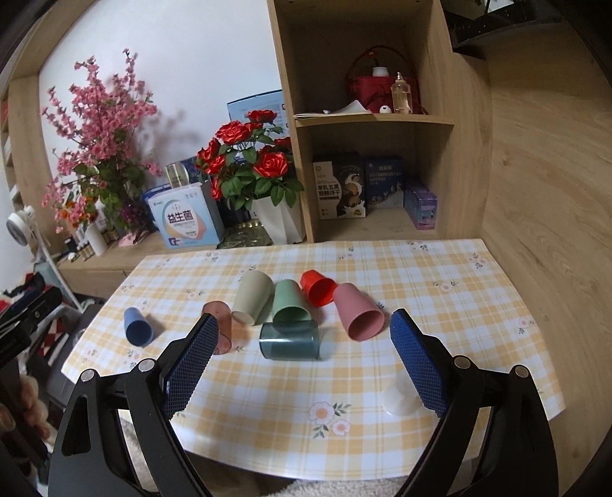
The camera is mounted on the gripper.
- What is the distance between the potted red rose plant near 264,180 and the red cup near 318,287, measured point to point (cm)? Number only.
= 30.1
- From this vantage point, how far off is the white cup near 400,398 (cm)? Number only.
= 29.0
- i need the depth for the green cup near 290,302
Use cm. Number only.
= 41.6
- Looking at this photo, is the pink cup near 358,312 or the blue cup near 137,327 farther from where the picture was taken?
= blue cup
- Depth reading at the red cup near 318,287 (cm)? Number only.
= 48.6
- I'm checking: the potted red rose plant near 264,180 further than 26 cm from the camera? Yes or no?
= Yes.
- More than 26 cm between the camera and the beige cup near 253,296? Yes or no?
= Yes.
